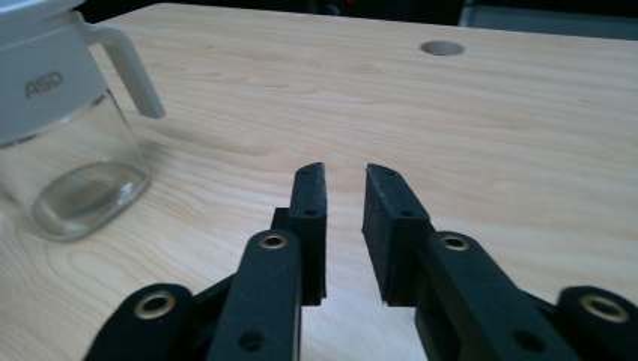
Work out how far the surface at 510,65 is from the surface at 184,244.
14.2 inches.

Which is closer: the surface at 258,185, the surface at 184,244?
The surface at 184,244.

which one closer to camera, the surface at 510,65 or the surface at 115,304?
The surface at 115,304.

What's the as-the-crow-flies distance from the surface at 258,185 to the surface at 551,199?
7.5 inches.

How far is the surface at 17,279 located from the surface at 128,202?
2.7 inches.

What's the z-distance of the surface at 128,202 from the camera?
8.5 inches.

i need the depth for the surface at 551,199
8.0 inches.

